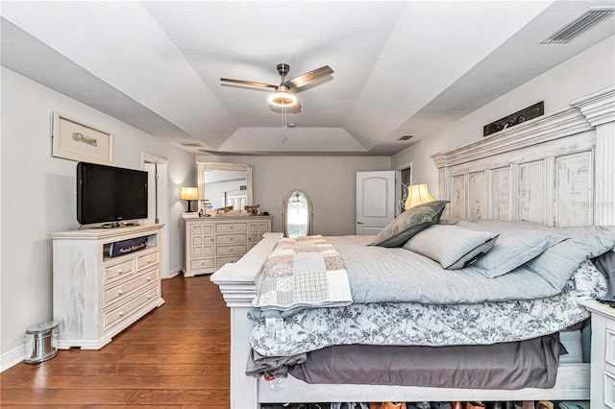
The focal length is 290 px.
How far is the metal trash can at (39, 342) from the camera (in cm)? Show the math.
Opposite edges: (41, 322), (41, 363)
Physical span ≈ 30.8 cm
Apparent span = 363 - 322 = 41 px
Distance from the camera = focal length · physical span / apparent span = 290 · 30.8 / 41 = 217.9 cm
